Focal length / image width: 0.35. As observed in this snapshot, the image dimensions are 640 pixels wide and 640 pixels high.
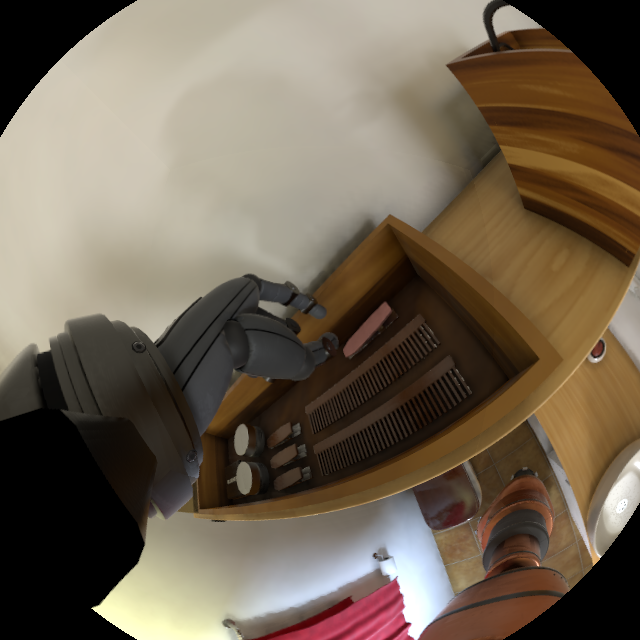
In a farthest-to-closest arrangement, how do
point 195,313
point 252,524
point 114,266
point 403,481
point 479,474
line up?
point 479,474, point 252,524, point 114,266, point 403,481, point 195,313

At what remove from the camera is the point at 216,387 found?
2.45 inches

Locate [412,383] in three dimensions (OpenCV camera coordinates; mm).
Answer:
(70, 48, 153)

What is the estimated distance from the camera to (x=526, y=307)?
0.109m

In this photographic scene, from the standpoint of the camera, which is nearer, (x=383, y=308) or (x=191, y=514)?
(x=383, y=308)

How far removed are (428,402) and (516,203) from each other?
19.9 centimetres

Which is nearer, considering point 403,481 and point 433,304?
point 403,481

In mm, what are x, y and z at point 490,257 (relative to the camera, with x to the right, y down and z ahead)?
(143, -52, 142)

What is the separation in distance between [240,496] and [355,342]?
275 millimetres

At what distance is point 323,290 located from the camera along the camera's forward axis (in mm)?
191

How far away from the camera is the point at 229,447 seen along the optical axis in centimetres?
32.3

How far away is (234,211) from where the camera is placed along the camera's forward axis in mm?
162

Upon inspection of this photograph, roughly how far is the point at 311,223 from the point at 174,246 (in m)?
0.128

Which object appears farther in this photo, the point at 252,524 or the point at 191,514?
the point at 252,524

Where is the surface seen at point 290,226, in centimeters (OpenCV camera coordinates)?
(-2.6, -8.3, 18.3)

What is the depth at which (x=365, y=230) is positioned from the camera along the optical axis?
201 mm

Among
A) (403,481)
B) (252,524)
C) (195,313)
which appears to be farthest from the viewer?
(252,524)

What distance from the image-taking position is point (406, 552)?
733mm

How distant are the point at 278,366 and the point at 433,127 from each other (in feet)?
0.799

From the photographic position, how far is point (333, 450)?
6.84 inches

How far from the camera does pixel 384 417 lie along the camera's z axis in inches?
6.12

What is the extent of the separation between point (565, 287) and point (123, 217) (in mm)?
358

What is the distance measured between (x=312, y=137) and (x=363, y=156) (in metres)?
0.047
